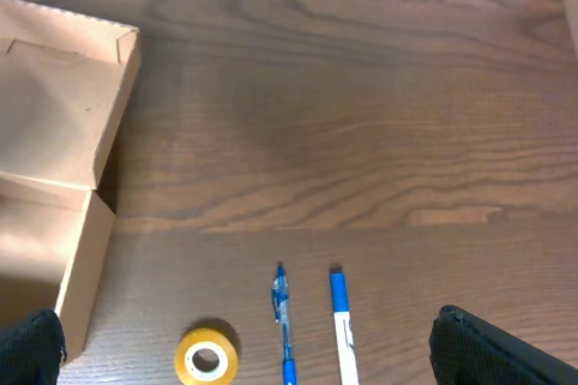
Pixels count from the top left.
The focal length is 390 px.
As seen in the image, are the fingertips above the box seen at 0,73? No.
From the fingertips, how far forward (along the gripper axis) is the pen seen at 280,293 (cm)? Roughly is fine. Around 24 cm to go.
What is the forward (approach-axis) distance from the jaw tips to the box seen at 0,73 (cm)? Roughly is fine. 26 cm more.
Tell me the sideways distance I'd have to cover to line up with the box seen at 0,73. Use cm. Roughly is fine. Close to 21 cm to the left.
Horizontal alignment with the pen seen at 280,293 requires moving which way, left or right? Hmm, right.
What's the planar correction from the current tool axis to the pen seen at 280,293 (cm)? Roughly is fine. It's 3 cm to the right and 18 cm down.
